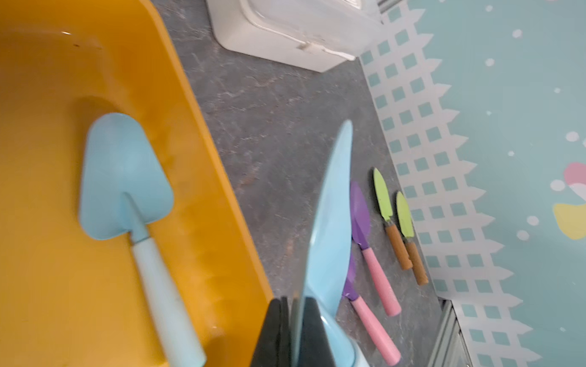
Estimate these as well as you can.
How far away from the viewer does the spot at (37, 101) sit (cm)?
Approx. 20.5 cm.
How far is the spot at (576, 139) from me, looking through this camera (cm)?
Approx. 54.8 cm.
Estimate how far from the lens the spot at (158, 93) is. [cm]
Approx. 23.6 cm.
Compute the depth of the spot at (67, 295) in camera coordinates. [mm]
Approx. 201 mm.
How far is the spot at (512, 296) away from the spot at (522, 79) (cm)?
Approx. 45.3 cm.
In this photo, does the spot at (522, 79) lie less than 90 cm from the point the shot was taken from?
Yep.
